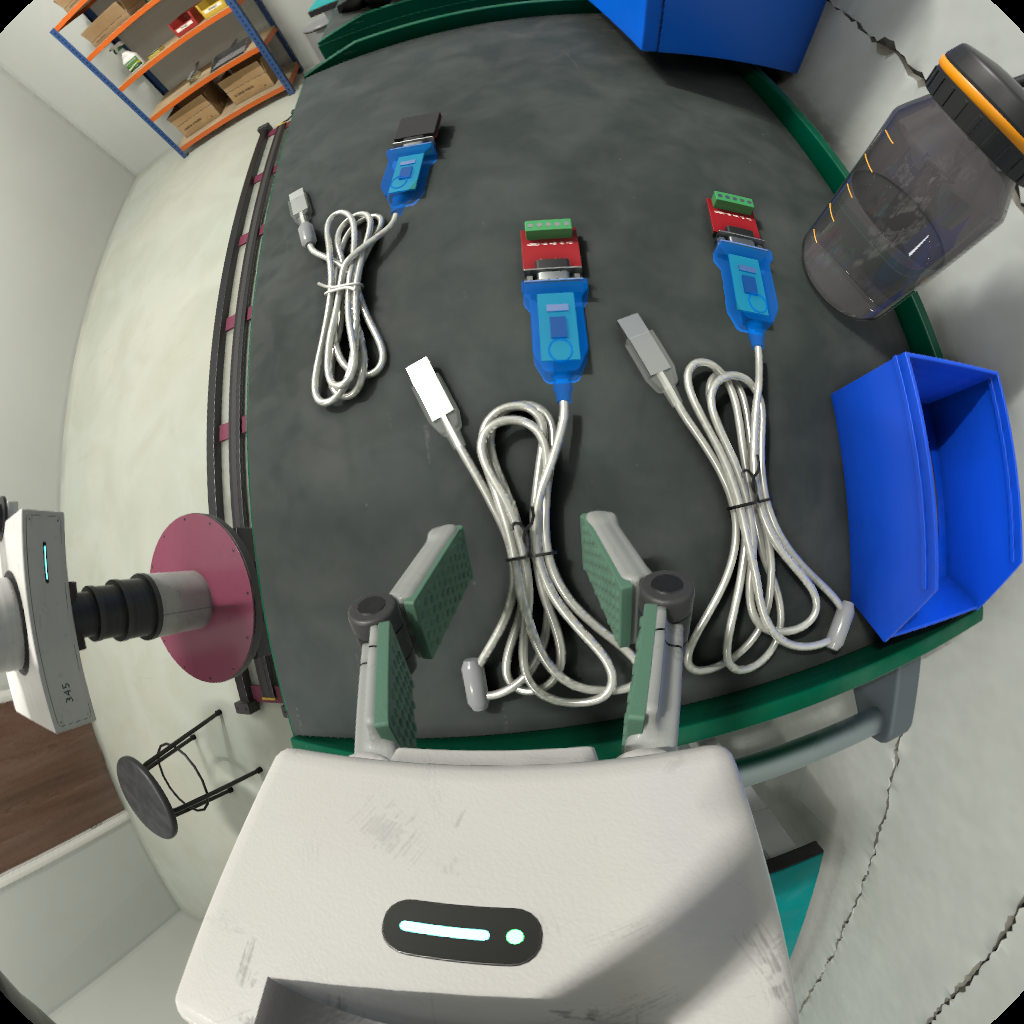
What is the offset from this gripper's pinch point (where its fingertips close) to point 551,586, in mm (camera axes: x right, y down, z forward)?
(13, 16, 29)

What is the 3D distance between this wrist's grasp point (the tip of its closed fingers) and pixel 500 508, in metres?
0.04

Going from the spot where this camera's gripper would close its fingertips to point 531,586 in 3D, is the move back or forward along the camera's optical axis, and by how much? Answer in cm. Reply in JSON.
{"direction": "forward", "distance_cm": 3.2}

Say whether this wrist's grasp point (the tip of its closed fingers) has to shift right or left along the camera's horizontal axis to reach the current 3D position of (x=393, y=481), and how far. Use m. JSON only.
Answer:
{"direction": "left", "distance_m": 0.065}

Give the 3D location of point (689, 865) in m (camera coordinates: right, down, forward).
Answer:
(0.022, 0.043, 0.035)

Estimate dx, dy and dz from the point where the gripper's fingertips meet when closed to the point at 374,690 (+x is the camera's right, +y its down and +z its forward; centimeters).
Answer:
(-3.6, 2.4, -6.9)

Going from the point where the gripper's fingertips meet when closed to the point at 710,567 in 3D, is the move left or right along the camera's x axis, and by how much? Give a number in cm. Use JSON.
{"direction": "right", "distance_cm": 9.3}

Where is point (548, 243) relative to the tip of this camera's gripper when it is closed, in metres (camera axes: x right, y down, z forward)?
(0.016, -0.168, 0.046)

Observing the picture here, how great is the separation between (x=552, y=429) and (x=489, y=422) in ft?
0.10

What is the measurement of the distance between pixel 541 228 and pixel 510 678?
9.31 inches

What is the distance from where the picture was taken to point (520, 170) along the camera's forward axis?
0.22 m

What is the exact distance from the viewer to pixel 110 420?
52.24 inches

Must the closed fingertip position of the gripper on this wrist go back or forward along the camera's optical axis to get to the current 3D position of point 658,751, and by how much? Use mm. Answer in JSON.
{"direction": "back", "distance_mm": 93}

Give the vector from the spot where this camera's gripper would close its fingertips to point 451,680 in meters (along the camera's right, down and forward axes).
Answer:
(-0.035, 0.068, 0.045)

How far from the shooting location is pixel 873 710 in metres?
0.21

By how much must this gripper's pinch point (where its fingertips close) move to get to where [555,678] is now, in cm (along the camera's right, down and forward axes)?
(1.5, 5.8, 2.3)

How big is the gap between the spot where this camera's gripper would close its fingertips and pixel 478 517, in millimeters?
55

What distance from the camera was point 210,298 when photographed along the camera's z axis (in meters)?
1.28

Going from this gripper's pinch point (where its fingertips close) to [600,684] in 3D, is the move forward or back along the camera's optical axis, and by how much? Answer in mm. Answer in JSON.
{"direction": "forward", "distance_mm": 37}

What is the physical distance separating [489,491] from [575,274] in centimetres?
12.4
